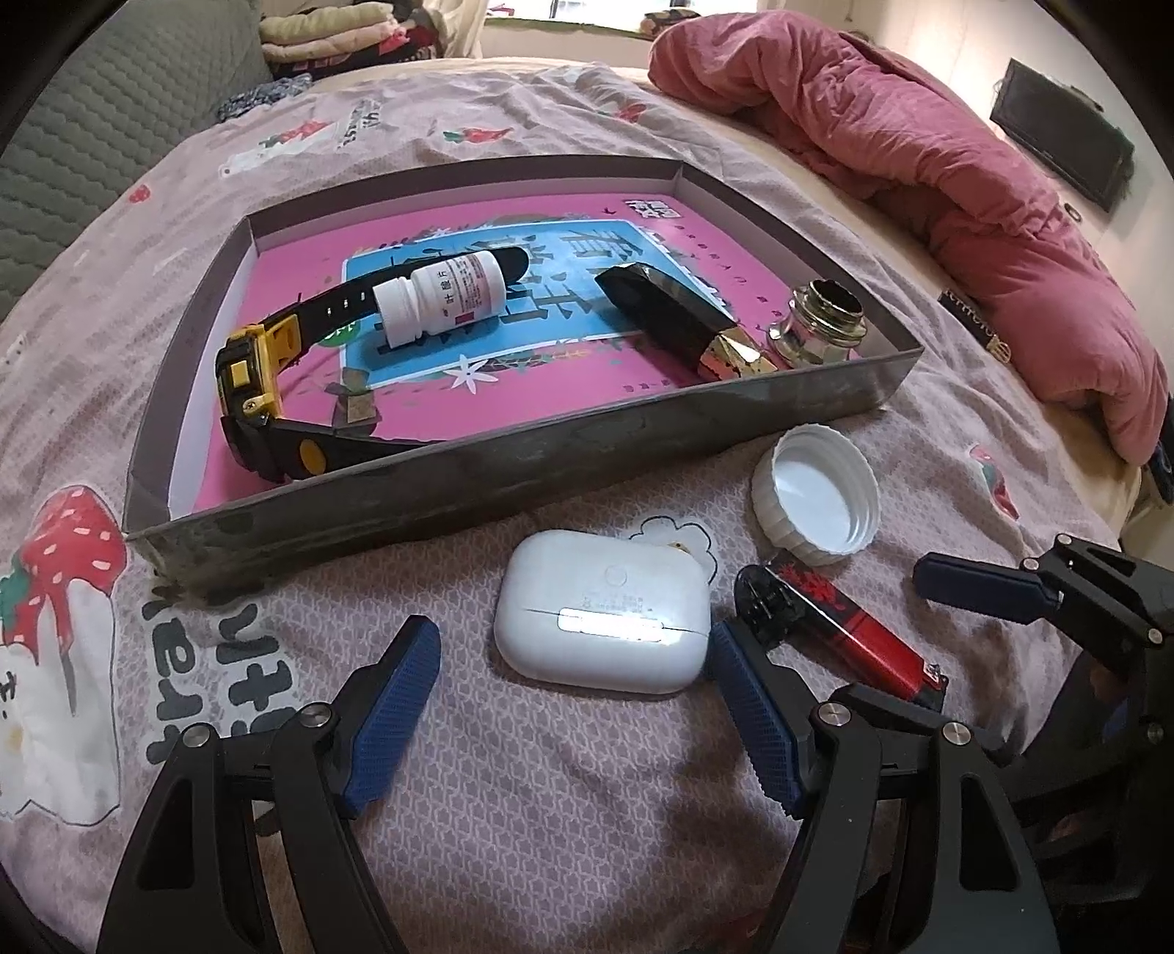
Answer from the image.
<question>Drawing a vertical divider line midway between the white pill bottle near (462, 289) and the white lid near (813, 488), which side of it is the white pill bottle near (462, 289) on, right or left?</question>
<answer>Left</answer>
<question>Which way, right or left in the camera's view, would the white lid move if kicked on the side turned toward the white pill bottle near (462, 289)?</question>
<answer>Right</answer>
